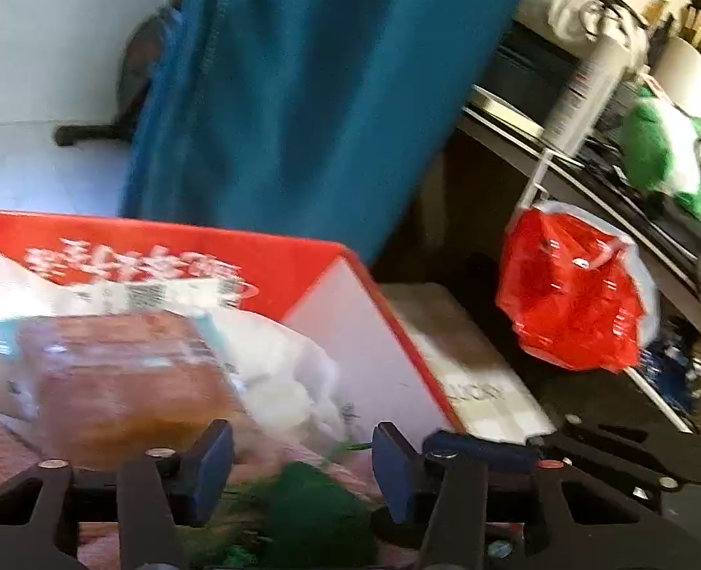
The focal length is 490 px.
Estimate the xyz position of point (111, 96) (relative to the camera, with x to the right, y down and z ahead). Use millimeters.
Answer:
(-950, -786, 1714)

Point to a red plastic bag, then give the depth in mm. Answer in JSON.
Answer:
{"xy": [572, 300], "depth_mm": 403}

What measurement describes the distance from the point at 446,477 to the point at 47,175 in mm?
1676

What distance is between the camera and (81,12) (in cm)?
141.1

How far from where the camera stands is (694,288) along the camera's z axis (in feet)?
1.249

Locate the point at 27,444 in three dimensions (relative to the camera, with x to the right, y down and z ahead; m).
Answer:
(-0.134, 0.066, 0.164)

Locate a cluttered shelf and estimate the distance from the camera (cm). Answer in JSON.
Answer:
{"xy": [658, 267], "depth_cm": 41.1}

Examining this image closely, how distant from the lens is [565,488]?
8.4cm

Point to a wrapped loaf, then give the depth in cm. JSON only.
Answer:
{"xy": [127, 385], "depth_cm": 19.4}

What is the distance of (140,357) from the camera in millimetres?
211

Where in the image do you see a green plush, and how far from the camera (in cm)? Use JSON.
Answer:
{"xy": [677, 155], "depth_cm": 45.4}

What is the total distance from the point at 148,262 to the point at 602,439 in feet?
0.879

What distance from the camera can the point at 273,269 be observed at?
331 mm

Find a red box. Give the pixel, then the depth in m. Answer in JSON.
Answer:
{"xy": [192, 254], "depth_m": 0.294}

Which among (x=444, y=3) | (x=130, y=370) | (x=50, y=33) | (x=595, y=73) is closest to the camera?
(x=130, y=370)

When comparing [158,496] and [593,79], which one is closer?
[158,496]

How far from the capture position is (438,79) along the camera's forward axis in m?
0.414

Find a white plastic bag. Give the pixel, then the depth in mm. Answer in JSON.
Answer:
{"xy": [284, 359], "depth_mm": 283}

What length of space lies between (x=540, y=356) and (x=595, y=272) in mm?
92

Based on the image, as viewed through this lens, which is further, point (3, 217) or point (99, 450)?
point (3, 217)

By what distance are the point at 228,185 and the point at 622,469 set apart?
402mm

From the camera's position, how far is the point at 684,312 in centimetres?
40.3

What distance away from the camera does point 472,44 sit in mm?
395
